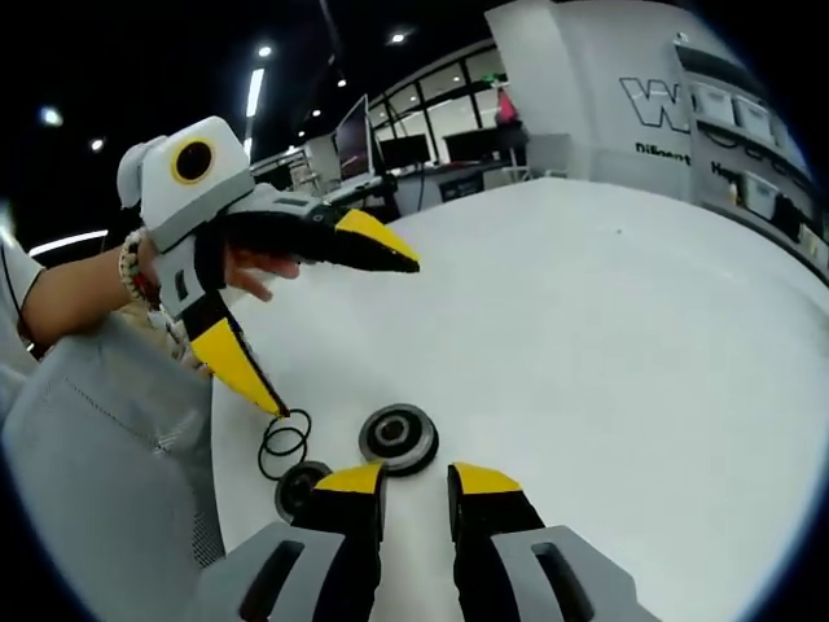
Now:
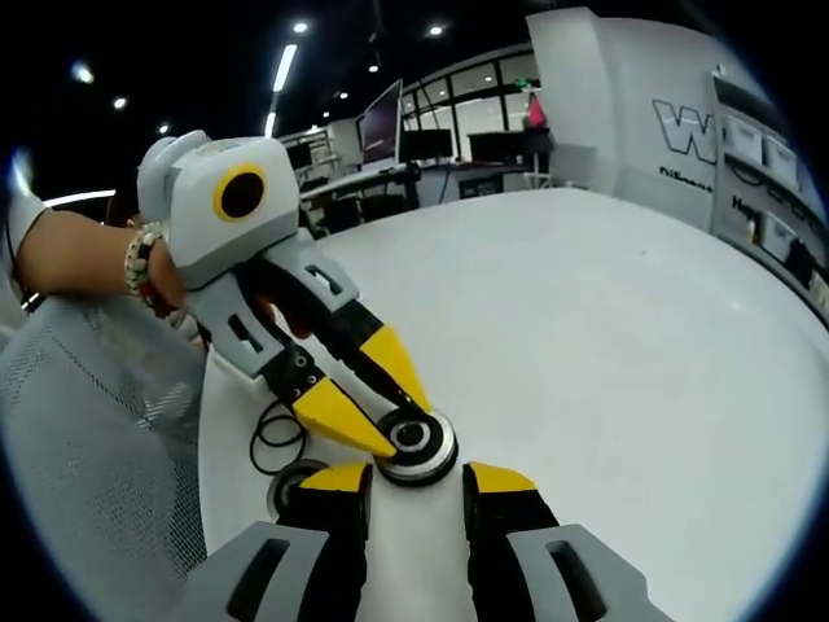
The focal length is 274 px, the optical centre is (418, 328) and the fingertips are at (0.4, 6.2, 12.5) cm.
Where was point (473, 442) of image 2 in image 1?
[459, 442]
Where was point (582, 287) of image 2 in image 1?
[560, 275]
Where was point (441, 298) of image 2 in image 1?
[421, 303]
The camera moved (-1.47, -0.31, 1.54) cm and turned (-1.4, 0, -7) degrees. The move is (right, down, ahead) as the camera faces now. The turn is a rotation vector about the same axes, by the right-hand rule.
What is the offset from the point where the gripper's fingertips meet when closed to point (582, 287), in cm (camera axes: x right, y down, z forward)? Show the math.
Match in image 1: (560, 275)
Lens distortion: too large to triangulate
Depth by eye ~ 25.2 cm
Right of the camera ~ 17.5 cm
Down from the camera ~ -4.4 cm
From the fingertips = (right, down, depth) - fingertips = (17.5, -4.4, 25.2) - (0.4, 6.2, 12.5) = (17.1, -10.6, 12.7) cm
If I closed now, would that point be between the fingertips? no
